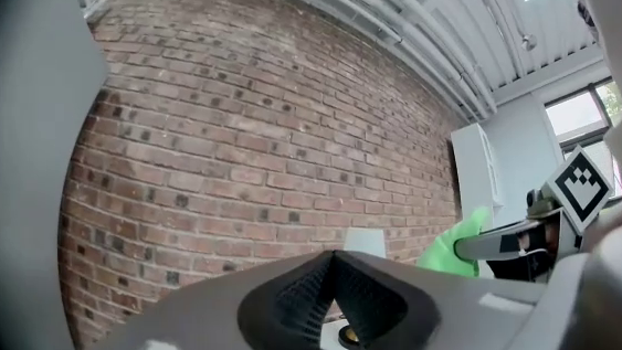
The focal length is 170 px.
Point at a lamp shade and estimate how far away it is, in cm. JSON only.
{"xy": [365, 242], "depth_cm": 45.8}
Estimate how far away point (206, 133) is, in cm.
46.8
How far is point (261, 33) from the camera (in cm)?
65.2
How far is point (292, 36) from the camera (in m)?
0.750
